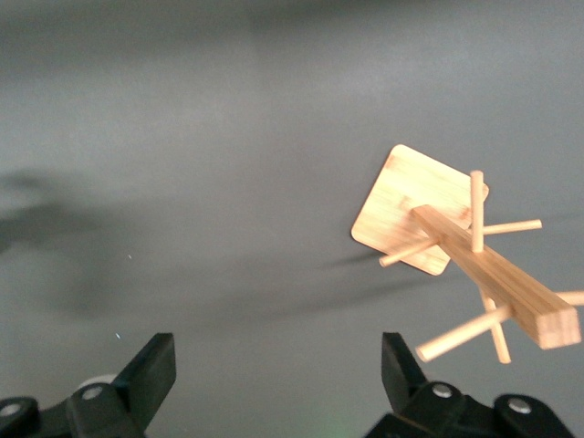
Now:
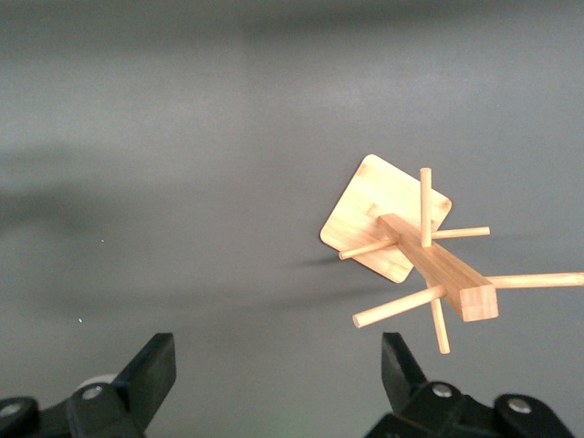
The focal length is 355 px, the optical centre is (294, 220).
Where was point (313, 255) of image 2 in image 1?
[343, 253]
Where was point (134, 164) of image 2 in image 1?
[152, 177]
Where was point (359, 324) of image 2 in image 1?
[425, 357]
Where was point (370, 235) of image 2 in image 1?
[404, 229]
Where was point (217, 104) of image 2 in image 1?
[231, 106]
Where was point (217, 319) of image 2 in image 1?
[252, 325]
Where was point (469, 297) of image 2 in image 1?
[547, 324]
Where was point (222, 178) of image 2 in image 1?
[244, 183]
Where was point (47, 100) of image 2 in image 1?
[57, 119]
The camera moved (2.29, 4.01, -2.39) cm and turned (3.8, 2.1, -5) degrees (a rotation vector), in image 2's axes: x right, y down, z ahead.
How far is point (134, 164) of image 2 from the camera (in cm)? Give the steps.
Same point in image 1: (152, 177)
Lens distortion: small
With the camera's turn undone = (152, 177) rotated by (-3.8, -2.1, 5) degrees = (141, 187)
Disparity in y = 187 - 164 = 23 px
Pixels from centre = 187 - 220 = -33 px
Depth = (focal length * move down - pixels from centre * move ahead) / disparity = (355 * 4.01 - (-33) * (-2.39)) / 23 = (1423.55 - 78.87) / 23 = 1344.68 / 23 = 58.5 cm
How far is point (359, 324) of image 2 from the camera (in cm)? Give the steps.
Same point in image 1: (425, 357)
Lens distortion: small
With the camera's turn undone = (425, 357) rotated by (-3.8, -2.1, 5) degrees = (400, 394)
Disparity in y = 394 - 324 = 70 px
Pixels from centre = 394 - 220 = 174 px
Depth = (focal length * move down - pixels from centre * move ahead) / disparity = (355 * 4.01 - 174 * (-2.39)) / 70 = (1423.55 - (-415.86)) / 70 = 1839.41 / 70 = 26.3 cm
